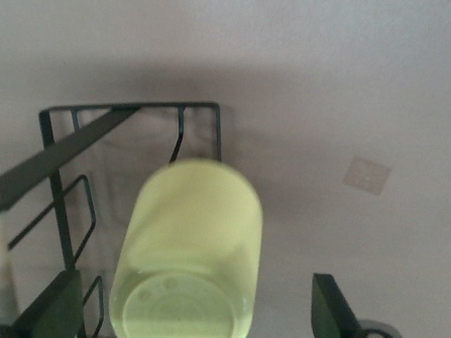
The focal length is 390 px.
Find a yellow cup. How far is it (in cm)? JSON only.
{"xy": [182, 297], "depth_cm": 15.5}
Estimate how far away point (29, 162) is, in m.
0.174
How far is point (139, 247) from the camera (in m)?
0.165
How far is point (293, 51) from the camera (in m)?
0.269
